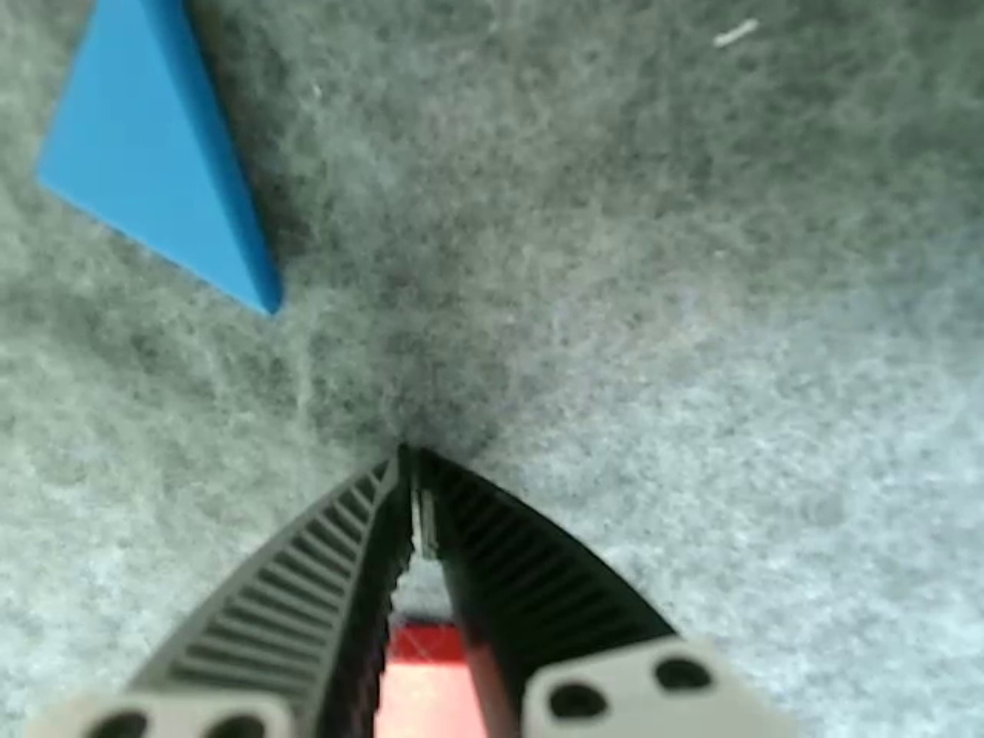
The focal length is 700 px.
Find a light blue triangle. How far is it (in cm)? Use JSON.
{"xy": [156, 146], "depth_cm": 8.5}
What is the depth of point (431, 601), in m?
0.129
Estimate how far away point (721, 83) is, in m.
0.087
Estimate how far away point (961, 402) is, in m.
0.102
